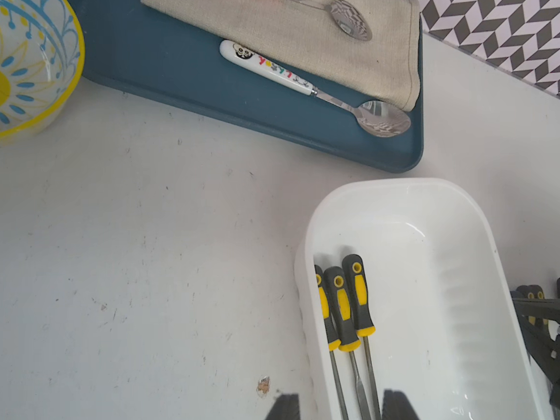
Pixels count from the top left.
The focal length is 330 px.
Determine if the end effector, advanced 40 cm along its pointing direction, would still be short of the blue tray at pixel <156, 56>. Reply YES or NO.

NO.

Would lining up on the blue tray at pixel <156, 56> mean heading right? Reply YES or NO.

NO.

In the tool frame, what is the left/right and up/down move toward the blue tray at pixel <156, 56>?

Left by 13.8 cm; up by 7.4 cm.

